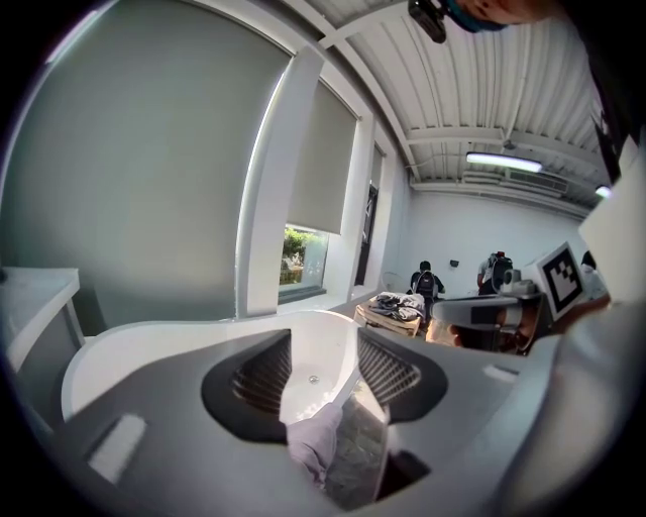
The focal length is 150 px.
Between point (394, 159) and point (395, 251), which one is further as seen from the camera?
point (395, 251)

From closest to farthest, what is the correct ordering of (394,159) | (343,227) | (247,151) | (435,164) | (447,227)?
(247,151) → (343,227) → (394,159) → (435,164) → (447,227)

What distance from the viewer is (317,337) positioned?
3.259 feet

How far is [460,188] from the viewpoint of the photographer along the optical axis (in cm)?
214.3

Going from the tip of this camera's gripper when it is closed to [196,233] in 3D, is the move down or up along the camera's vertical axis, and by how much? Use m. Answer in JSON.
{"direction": "up", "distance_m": 0.179}

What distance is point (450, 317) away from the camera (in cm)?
14.5

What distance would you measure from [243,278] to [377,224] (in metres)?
1.95

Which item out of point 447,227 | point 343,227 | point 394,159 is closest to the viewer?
point 343,227

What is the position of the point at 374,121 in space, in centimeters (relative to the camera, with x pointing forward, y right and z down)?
(135.7, 56.6, -158.1)

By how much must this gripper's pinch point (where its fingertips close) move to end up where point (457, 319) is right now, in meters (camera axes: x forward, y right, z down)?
(0.027, 0.146, 0.019)

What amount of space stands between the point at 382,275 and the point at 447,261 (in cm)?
169.2

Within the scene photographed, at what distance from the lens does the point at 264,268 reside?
81.7 cm

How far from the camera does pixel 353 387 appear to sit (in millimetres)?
436

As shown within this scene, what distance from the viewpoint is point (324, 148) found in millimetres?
1160

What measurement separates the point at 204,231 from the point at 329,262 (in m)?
1.22

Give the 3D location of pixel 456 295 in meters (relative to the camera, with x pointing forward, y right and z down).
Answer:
(2.494, 2.674, 0.765)

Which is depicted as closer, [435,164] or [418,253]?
[435,164]

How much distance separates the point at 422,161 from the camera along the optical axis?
2296 mm

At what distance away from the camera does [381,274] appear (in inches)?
86.57

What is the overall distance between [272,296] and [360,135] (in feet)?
6.02

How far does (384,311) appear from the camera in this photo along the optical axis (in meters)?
1.12

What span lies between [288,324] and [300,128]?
1262 millimetres

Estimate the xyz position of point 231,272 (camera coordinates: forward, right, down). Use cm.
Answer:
(83.0, -57.1, 8.5)

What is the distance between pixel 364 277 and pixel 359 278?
8.3cm

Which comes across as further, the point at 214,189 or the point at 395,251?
the point at 395,251

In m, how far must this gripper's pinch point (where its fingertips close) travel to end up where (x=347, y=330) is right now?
0.96

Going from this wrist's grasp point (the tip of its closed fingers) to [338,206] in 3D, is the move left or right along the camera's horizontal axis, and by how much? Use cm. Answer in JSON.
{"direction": "right", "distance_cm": 11.8}
